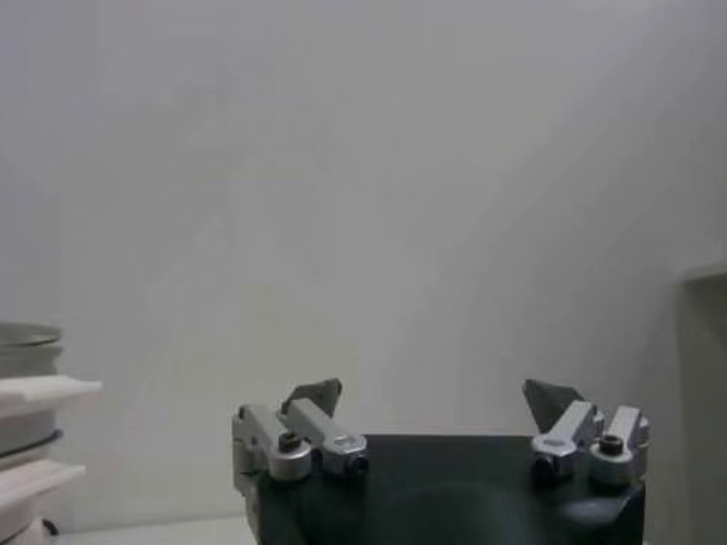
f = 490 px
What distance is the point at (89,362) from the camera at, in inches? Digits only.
26
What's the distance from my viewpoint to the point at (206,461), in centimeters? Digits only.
65
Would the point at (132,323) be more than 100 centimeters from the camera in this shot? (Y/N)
N
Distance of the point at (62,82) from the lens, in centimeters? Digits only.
72
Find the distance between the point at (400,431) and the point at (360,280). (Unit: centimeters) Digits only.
21
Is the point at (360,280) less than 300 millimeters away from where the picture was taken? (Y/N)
N
